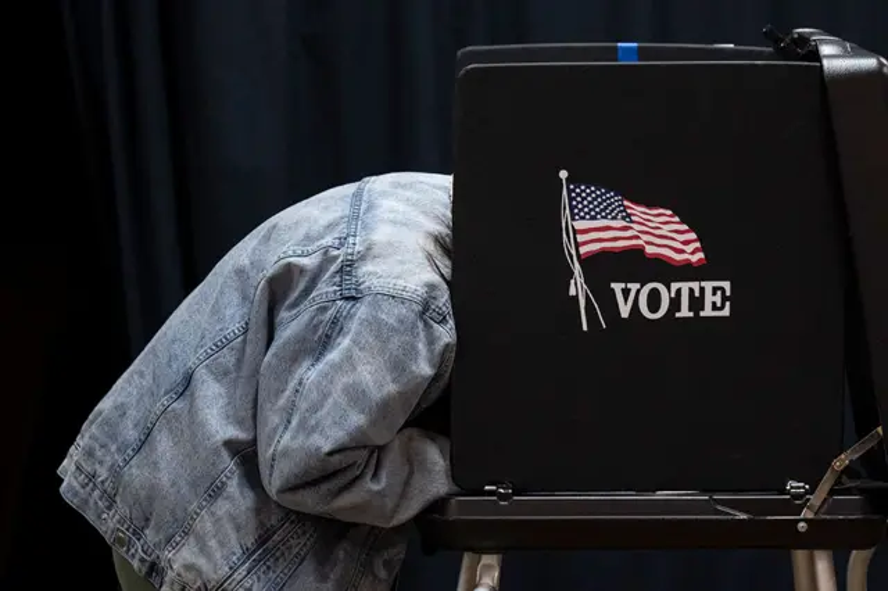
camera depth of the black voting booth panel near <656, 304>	232.3 cm
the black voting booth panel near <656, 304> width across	49.8 cm
